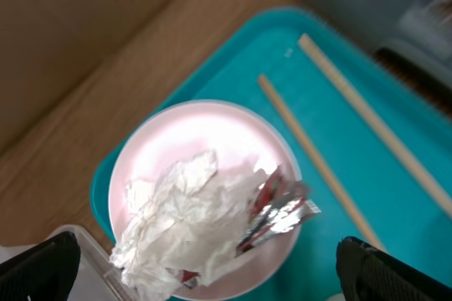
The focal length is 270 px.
### Where does the white tissue at pixel 183,233 sit laterally compared with the fingertips? Roughly is fine.
1 inch left

### Does the TCP fall short of the white tissue at pixel 183,233 after 9 inches along its heading? Answer yes or no.
No

